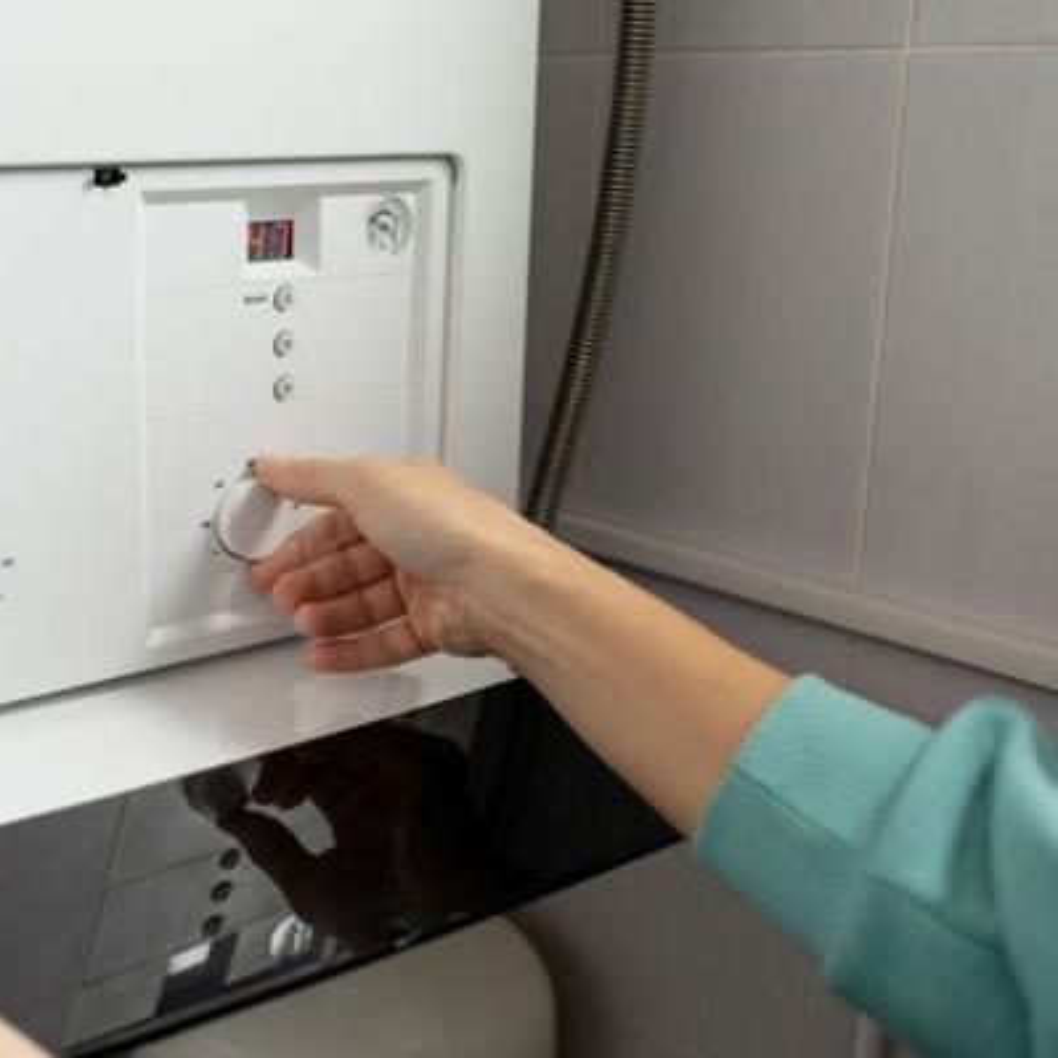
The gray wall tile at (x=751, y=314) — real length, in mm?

274 mm

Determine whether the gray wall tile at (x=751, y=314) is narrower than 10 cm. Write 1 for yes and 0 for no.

0

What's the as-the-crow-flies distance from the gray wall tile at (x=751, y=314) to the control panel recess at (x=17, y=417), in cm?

47.0 cm

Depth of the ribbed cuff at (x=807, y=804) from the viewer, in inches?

40.2 in

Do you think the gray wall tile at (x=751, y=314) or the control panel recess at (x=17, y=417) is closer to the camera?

the control panel recess

